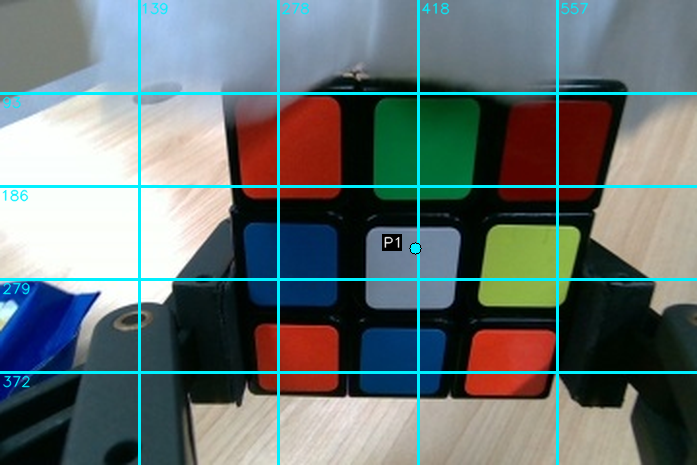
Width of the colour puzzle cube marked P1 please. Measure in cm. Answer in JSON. {"result_cm": 6.1}
